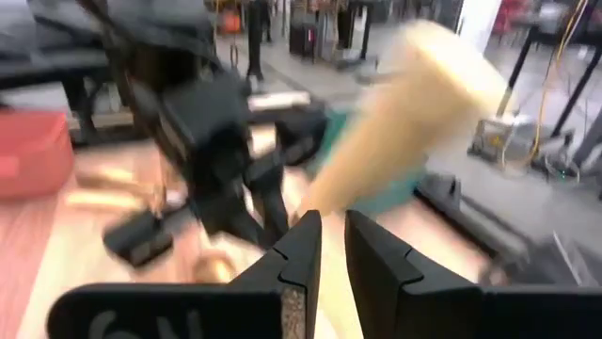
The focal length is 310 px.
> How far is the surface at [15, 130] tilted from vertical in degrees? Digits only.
7
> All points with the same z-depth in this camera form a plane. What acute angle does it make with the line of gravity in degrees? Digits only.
32
